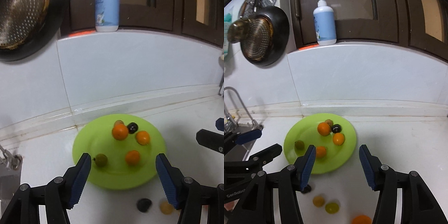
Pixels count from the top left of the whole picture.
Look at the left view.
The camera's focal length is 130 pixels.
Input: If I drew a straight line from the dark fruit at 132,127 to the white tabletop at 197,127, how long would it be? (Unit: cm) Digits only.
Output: 21.8
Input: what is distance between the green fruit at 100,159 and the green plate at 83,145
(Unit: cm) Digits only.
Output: 6.6
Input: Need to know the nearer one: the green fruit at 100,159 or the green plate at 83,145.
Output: green fruit
